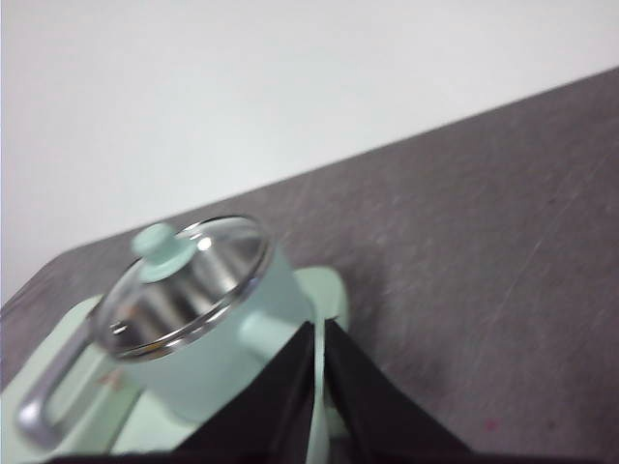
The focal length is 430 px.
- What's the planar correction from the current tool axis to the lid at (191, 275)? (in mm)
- It's 98 millimetres left and 84 millimetres down.
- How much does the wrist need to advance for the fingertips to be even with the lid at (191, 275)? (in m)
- About 0.202 metres.
